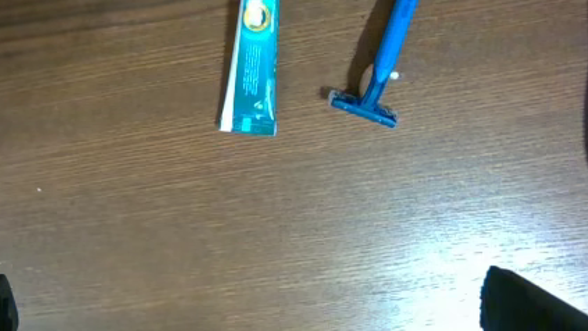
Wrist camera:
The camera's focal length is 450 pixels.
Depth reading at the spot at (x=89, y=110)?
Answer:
26.9 cm.
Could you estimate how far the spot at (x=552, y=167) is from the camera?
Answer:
30.6 cm.
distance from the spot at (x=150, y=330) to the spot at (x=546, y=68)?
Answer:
30.1 cm.
